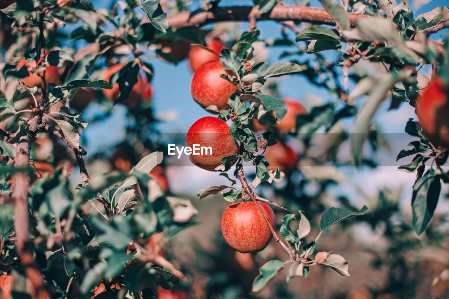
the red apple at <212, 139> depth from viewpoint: 43 cm
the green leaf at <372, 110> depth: 26 cm
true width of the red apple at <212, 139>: 7 cm
